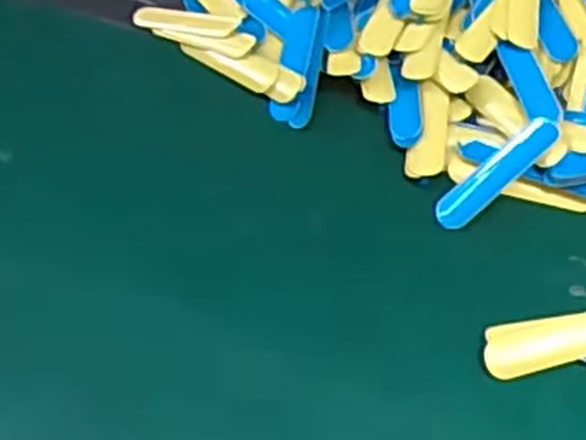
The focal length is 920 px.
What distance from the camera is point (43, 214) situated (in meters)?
0.392

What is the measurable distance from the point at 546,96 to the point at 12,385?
0.238 meters

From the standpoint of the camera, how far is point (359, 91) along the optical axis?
1.331 ft

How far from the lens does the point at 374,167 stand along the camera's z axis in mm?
384

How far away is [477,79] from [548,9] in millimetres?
54

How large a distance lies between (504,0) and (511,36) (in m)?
0.022

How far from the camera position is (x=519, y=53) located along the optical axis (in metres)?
0.396

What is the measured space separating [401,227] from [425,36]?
0.317ft

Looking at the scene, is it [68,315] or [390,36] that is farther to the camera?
[390,36]

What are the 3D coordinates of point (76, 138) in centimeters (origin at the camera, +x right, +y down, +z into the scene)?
(-9.3, -3.6, 41.4)

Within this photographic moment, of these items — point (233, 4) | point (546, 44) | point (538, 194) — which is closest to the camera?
point (538, 194)

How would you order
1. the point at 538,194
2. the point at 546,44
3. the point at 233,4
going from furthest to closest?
the point at 233,4
the point at 546,44
the point at 538,194

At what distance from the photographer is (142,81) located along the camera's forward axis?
0.431 meters

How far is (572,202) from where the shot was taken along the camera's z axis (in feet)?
1.184

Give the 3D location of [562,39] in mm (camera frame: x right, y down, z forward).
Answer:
(121, -81, 400)

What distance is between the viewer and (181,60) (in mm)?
437

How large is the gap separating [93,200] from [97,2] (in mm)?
127

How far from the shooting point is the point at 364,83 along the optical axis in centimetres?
40.5

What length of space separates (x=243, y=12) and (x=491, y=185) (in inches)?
6.09

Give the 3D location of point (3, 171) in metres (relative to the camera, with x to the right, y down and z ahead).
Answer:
(-0.120, -0.021, 0.404)

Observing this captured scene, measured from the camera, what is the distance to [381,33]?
0.413m

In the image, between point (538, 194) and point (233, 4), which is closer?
point (538, 194)

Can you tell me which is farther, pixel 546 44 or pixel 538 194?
pixel 546 44
